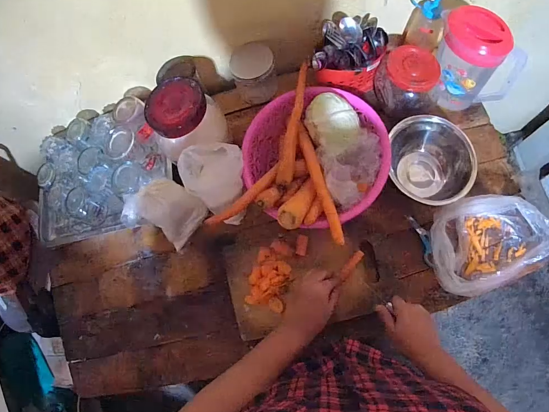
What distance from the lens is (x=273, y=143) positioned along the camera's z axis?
0.68 metres

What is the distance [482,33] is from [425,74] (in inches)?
5.37

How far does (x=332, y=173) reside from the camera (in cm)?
57.4

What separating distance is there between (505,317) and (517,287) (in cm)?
15.2

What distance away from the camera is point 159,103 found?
53.1 cm

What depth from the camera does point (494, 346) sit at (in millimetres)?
1215

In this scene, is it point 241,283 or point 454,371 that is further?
point 241,283

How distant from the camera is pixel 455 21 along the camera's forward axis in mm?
474

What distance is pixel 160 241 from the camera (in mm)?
678

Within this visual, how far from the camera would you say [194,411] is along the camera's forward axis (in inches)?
14.18

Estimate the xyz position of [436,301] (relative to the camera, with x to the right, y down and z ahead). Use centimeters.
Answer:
(30.0, 18.0, 57.4)

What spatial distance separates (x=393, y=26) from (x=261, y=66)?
0.31 metres

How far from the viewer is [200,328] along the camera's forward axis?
1.946ft

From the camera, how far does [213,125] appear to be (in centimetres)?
60.6

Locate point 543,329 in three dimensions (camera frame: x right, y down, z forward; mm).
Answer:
(1260, 599, 1185)

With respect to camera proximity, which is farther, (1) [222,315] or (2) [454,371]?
(1) [222,315]

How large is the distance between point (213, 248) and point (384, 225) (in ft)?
1.08

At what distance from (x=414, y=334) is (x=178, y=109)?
1.687 feet

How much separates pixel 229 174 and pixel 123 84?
37.6cm

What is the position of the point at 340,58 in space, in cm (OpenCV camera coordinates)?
(11.2, -27.4, 58.4)
